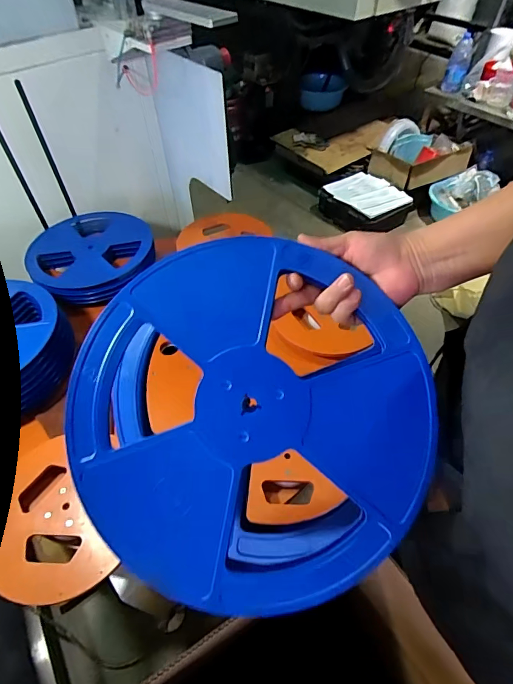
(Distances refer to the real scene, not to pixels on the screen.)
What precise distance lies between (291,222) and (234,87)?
3.106 feet

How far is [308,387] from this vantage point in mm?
352

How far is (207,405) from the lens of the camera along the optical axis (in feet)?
1.152

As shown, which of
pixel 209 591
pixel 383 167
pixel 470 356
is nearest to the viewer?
pixel 470 356

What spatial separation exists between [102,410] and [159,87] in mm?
992

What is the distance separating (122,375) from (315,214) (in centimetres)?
207.2

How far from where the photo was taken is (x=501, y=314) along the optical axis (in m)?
0.240

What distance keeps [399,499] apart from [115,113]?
1158 mm

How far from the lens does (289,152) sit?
225.0 cm

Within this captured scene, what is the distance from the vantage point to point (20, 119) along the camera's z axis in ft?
3.237

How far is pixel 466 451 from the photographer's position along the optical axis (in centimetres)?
25.1

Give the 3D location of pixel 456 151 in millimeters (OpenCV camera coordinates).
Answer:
(1044, -996, 2046)

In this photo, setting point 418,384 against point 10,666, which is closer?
point 418,384

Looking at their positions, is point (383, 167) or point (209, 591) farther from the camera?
point (383, 167)

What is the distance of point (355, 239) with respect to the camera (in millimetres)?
380

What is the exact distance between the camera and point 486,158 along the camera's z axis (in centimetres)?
204.3

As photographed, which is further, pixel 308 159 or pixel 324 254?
pixel 308 159

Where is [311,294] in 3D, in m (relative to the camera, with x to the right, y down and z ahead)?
(0.055, -0.048, 0.391)

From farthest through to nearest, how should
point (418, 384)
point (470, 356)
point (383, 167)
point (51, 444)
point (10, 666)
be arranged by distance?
point (383, 167) > point (10, 666) > point (51, 444) > point (418, 384) > point (470, 356)

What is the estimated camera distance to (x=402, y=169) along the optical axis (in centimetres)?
199.9

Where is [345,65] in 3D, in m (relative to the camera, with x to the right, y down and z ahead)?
(0.544, -1.683, 2.381)

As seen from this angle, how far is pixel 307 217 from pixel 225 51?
1368 millimetres

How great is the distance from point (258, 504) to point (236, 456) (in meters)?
0.366
